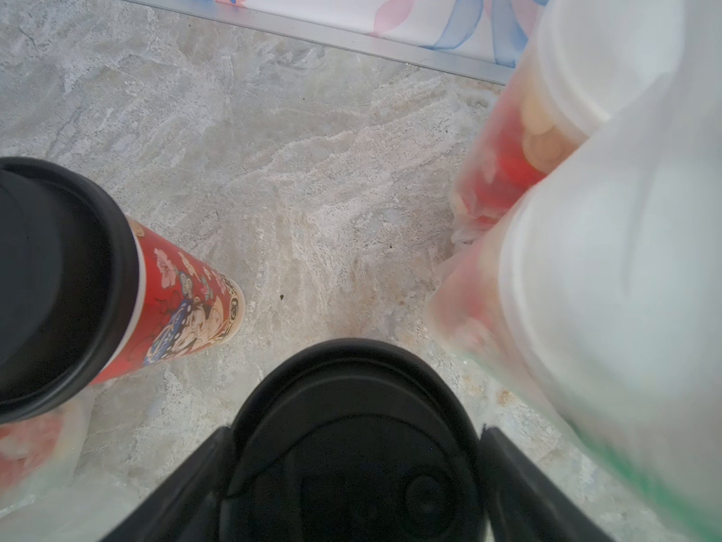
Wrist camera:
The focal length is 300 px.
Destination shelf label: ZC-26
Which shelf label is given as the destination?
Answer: The destination shelf label is ZC-26.
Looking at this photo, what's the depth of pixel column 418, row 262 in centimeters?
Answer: Depth: 28.5 centimeters.
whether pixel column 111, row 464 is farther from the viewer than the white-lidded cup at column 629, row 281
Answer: Yes
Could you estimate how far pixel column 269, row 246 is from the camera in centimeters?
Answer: Approximately 28.6 centimeters.
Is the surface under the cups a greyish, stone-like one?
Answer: Yes, it is.
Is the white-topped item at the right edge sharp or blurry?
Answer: Rather blurry.
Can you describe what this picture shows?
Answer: Several lidded cups, some with black lids and some with white lids, stand on a grey stone-patterned surface, with thin plastic bags around some of them.
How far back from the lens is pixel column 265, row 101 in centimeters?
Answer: Its depth is about 30.9 centimeters.
